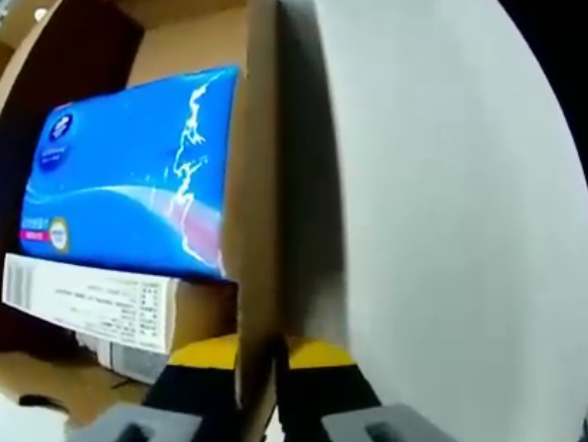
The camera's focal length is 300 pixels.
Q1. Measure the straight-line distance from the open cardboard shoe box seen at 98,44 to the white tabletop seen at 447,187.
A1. 11.3 inches.

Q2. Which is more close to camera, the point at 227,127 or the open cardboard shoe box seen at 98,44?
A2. The point at 227,127.

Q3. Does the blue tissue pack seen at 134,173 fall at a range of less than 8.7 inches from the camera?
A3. Yes.

